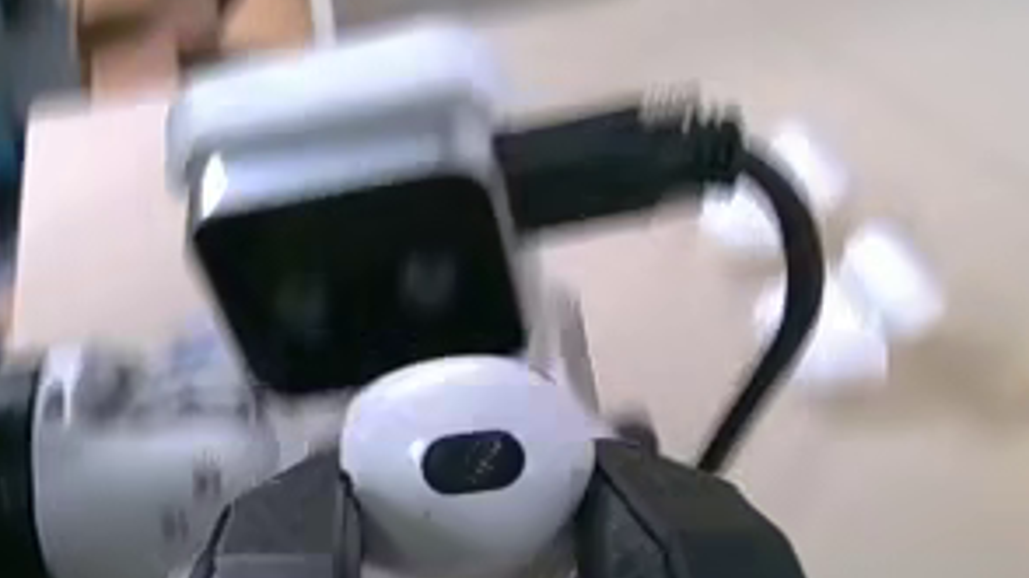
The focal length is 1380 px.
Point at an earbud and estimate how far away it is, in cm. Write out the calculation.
Pixel: (467, 453)
Endpoints: (344, 469), (589, 469)
Span in pixels = 589 - 344 = 245 px
Actual span ≈ 1.7 cm
Distance = focal length · actual span / span in pixels = 1380 · 1.7 / 245 = 9.6 cm
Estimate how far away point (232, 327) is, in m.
0.195
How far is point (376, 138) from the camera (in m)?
0.182
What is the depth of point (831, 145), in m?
0.586
